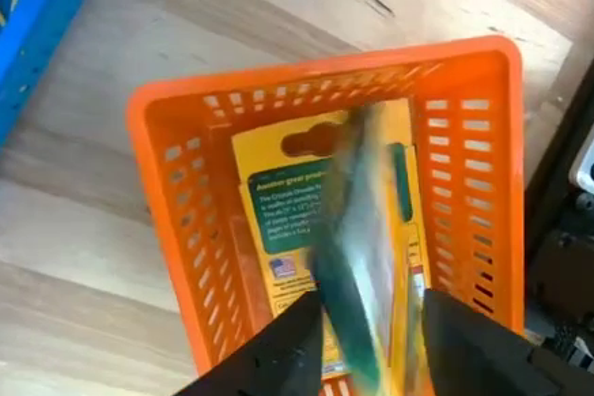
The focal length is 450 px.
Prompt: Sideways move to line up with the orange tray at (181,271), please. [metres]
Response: Left: 0.058 m

